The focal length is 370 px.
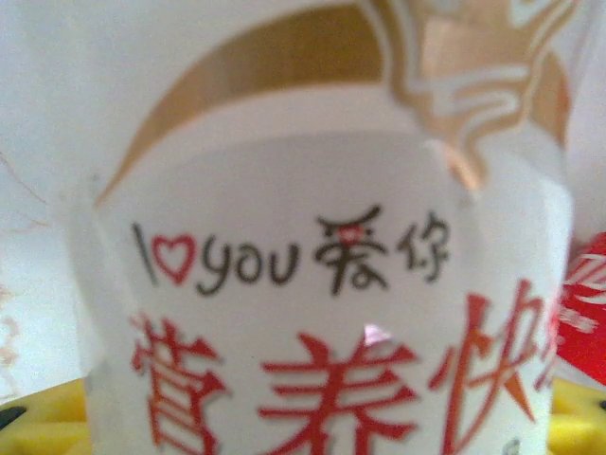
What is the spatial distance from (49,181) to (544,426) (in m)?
0.152

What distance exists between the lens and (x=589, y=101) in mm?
141

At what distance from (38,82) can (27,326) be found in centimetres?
8.6

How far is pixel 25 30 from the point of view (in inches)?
4.76

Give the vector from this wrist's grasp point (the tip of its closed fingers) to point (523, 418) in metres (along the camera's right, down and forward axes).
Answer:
(0.033, -0.005, -0.035)

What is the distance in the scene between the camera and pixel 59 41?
0.399ft

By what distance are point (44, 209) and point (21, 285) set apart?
2.9cm

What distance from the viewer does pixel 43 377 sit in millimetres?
138

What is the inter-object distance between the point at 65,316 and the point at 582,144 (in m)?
0.206

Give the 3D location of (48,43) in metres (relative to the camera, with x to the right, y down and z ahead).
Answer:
(-0.084, -0.061, 0.122)

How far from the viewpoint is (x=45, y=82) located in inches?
4.87

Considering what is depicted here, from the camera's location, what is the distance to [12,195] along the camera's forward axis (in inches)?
5.04

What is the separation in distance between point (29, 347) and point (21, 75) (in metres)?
0.096

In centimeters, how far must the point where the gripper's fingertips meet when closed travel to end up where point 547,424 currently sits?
5.1

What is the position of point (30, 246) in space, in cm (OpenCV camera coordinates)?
(-9.7, 0.7, 13.1)

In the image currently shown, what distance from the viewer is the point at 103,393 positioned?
69 millimetres

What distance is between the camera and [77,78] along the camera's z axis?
12.3 centimetres

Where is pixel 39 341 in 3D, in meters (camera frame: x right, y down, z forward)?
(-0.098, 0.042, 0.136)

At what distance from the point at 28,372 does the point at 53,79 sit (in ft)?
0.348

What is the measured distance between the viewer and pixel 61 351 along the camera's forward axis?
0.137 m
